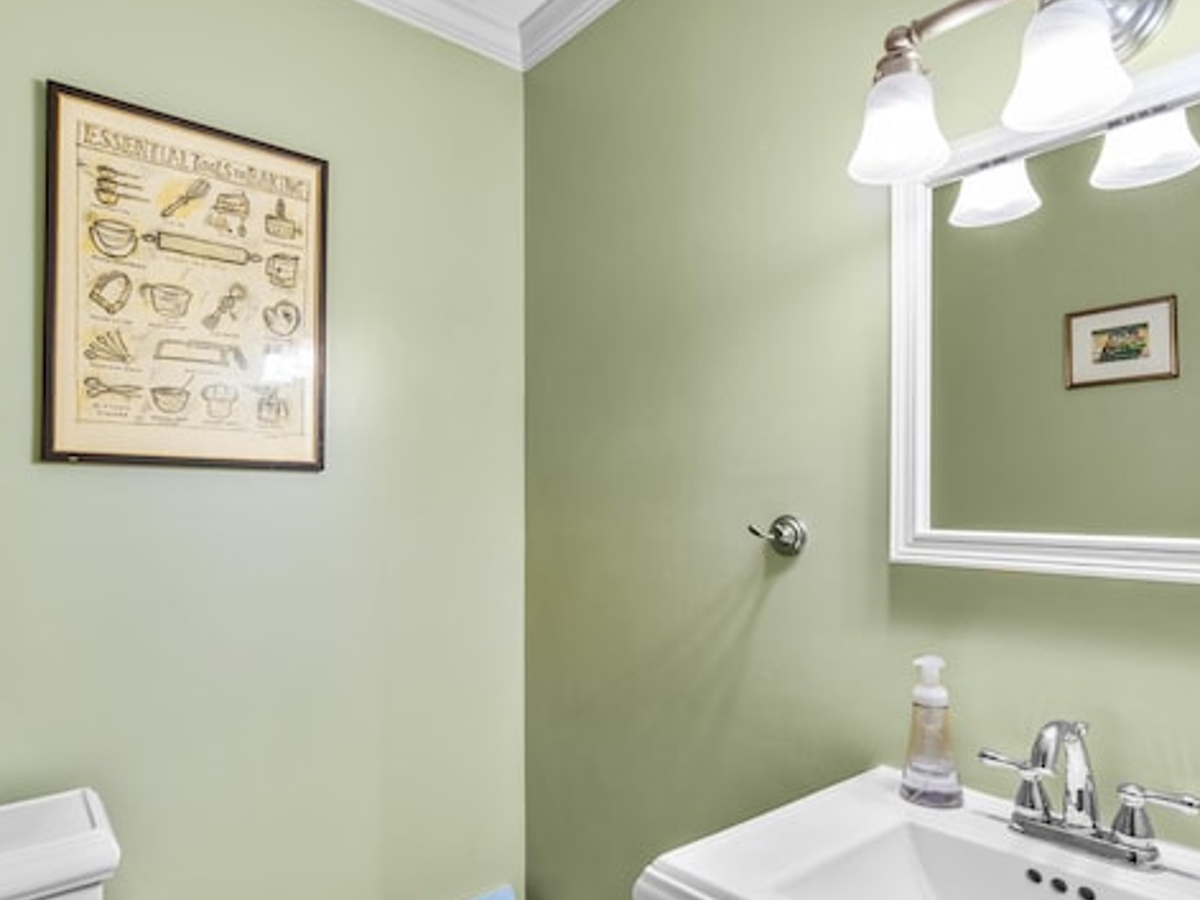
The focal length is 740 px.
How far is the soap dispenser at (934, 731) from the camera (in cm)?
101.8
